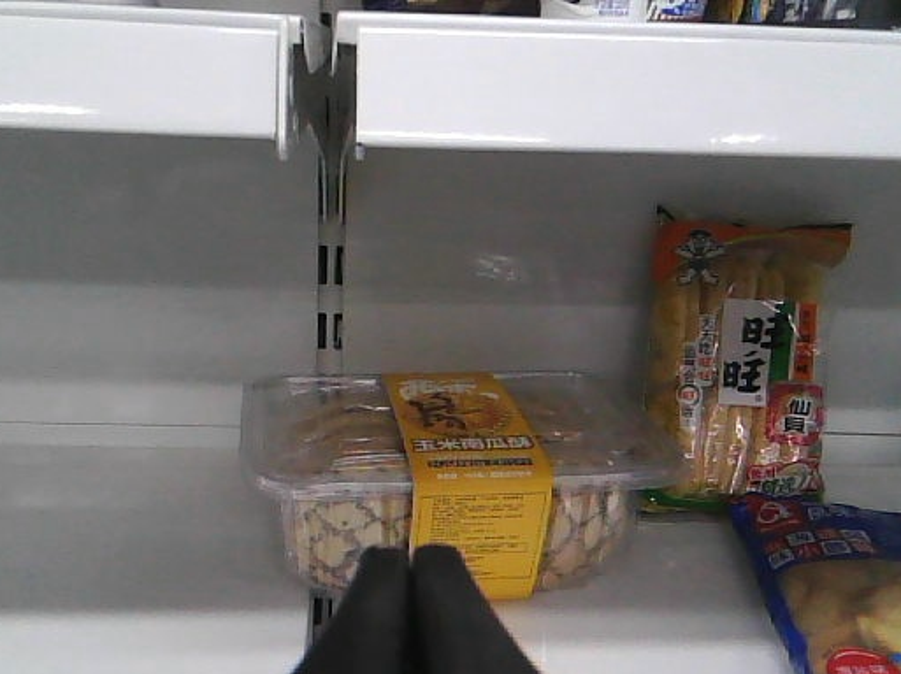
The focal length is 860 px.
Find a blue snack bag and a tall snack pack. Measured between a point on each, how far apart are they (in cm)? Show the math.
Blue snack bag: pixel (868, 601), depth: about 44.0 cm
Tall snack pack: pixel (735, 390), depth: about 57.0 cm
Difference across the image: about 10.8 cm
Depth difference = 57.0 - 44.0 = 13.0 cm
Straight-line distance = sqrt(difference across the image^2 + depth difference^2) = sqrt(10.8^2 + 13.0^2) = 16.9 cm
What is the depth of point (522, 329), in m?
0.63
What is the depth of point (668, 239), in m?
0.58
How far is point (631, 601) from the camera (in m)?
0.49
